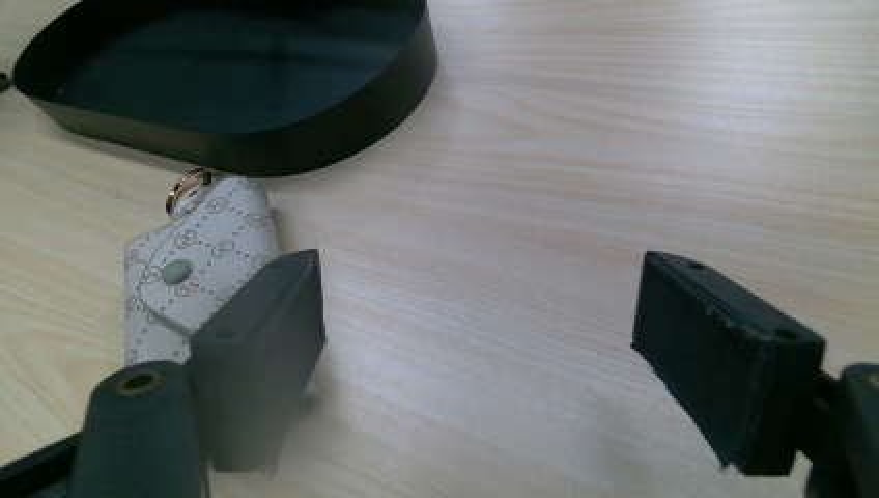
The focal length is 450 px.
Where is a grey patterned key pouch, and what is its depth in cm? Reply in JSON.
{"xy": [193, 260], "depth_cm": 16.6}
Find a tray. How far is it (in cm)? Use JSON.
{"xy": [258, 88], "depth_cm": 27.1}
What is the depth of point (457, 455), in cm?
13.6
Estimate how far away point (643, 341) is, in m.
0.096
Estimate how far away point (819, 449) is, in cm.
6.2
